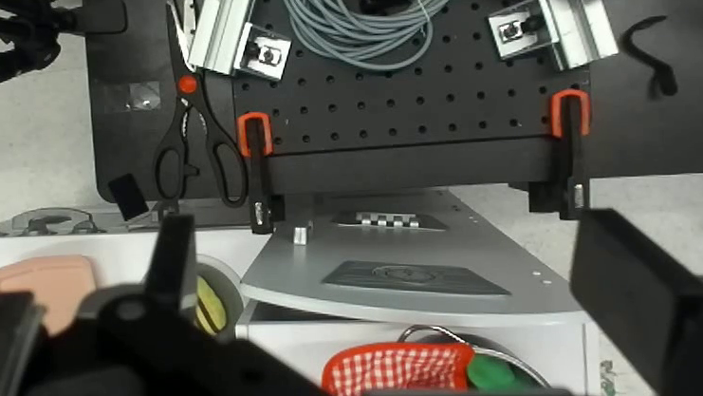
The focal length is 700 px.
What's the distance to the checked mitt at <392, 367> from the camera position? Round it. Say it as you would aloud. Forty-six centimetres
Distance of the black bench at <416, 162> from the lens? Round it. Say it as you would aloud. Sixty-four centimetres
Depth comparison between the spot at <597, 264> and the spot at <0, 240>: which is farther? The spot at <0, 240>
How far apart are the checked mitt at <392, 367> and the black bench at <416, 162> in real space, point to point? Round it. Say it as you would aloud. Twenty-three centimetres
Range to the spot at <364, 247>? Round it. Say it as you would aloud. Sixty-eight centimetres
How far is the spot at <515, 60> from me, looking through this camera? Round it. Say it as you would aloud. Sixty-two centimetres
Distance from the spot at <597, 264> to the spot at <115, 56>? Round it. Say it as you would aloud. Fifty-seven centimetres
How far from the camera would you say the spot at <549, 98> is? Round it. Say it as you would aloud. Sixty-two centimetres
